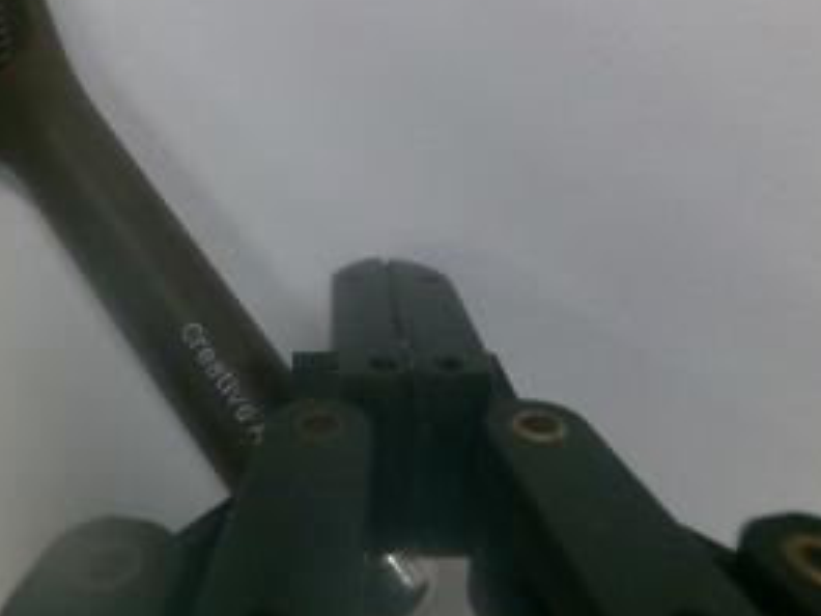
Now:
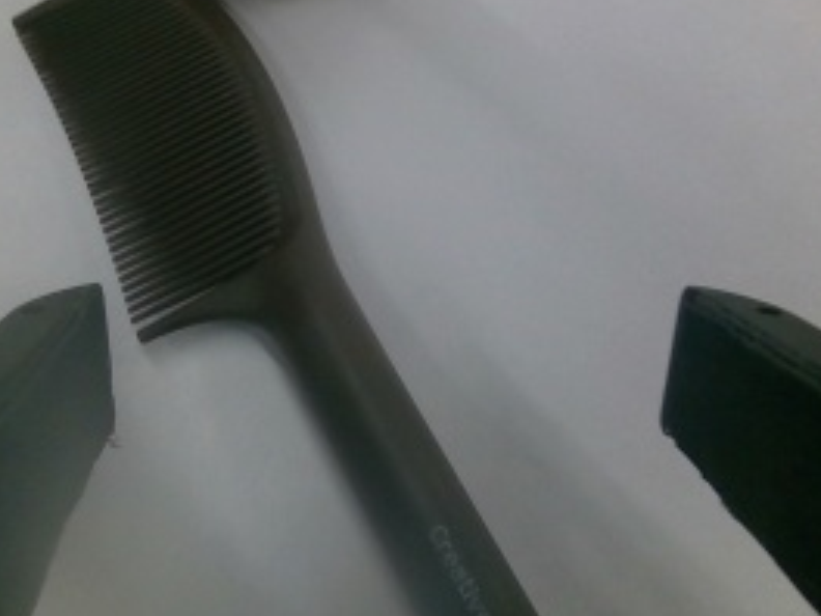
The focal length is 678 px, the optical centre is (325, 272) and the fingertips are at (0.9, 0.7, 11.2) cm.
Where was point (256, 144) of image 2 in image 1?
out of view
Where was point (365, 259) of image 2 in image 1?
[118, 81]
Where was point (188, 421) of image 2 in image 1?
out of view
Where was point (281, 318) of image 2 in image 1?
[16, 146]
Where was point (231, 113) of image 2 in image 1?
out of view
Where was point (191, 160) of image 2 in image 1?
out of view
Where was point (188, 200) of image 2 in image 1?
out of view
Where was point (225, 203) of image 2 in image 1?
out of view
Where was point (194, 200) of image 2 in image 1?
out of view
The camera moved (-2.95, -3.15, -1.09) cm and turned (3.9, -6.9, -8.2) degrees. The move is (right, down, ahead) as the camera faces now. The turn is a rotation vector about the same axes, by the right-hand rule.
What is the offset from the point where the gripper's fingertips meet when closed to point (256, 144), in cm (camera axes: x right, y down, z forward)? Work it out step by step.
Same point in image 1: out of view, so can't triangulate
Estimated depth ≈ 16.0 cm
Right of the camera = (x - centre x) * depth / focal length = (256 - 325) * 16.0 / 678 = -1.6 cm
Down from the camera = (y - centre y) * depth / focal length = (144 - 272) * 16.0 / 678 = -3.0 cm
Offset = (right, down, depth) - fingertips = (-1.6, -3.0, 16.0) - (0.9, 0.7, 11.2) = (-2.5, -3.7, 4.8) cm
Would closing now pinch that exact spot? no
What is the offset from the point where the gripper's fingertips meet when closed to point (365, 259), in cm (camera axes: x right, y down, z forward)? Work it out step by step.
Same point in image 1: (118, 81)
Lens distortion: small
Without the rotation = (118, 81) rotated by (-3.9, 6.9, 8.2) degrees = (232, 114)
Parallax in y = 114 - 259 = -145 px
Pixels from centre = 114 - 272 = -158 px
Depth = (focal length * move down - pixels from centre * move ahead) / parallax = (678 * (-3.15) - (-158) * (-1.09)) / (-145) = (-2135.7 - 172.22) / (-145) = -2307.92 / (-145) = 15.9 cm
Right of the camera = (x - centre x) * depth / focal length = (365 - 325) * 15.9 / 678 = 0.9 cm
Down from the camera = (y - centre y) * depth / focal length = (259 - 272) * 15.9 / 678 = -0.3 cm
Offset = (right, down, depth) - fingertips = (0.9, -0.3, 15.9) - (0.9, 0.7, 11.2) = (0.0, -1.0, 4.7) cm
Would closing now pinch that exact spot? no
